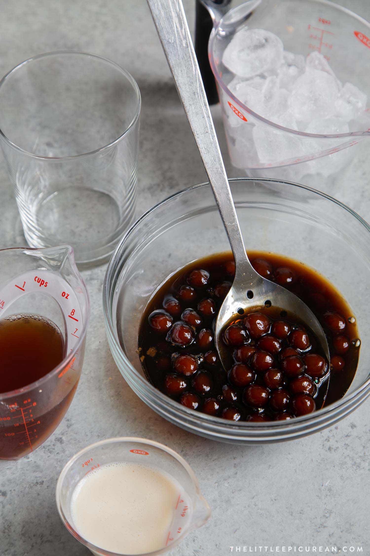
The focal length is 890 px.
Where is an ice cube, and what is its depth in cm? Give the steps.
Pixel: (253, 52)
Edges: (222, 59), (283, 46)
Size in the image = √((283 − 222)² + (59 − 46)²) = 62 px
True size ≈ 3.7 cm
Depth = focal length × true size / size in the image = 890 × 3.7 / 62 = 53.1 cm
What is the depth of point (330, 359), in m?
0.45
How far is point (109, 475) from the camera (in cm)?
42.2
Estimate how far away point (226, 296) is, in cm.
46.9
